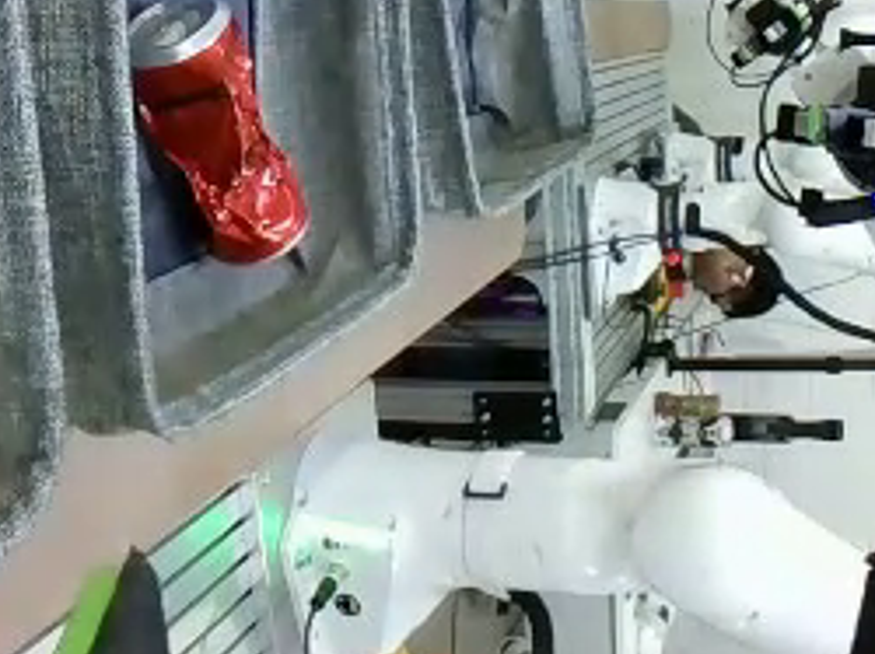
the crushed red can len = 5.0 inches
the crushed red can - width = 1.9 inches
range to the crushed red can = 21.0 inches
